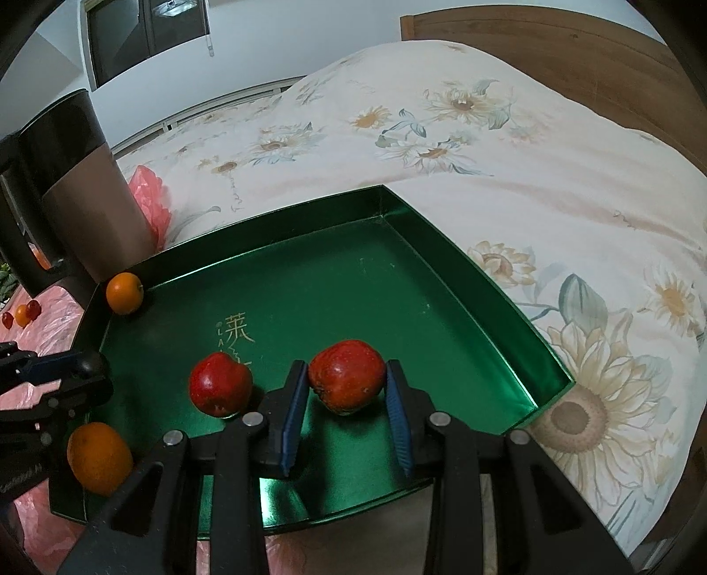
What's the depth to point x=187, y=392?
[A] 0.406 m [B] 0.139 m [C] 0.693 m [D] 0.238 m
[B] 0.139 m
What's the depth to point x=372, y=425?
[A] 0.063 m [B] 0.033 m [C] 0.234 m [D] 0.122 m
[D] 0.122 m
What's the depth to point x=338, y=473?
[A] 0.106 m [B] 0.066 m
[A] 0.106 m
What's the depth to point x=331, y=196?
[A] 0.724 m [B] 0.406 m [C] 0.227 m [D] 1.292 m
[C] 0.227 m
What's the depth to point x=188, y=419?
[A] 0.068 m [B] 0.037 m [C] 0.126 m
[C] 0.126 m
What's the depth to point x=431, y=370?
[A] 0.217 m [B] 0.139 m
[B] 0.139 m
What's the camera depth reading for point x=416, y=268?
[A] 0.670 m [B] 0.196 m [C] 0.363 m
[B] 0.196 m
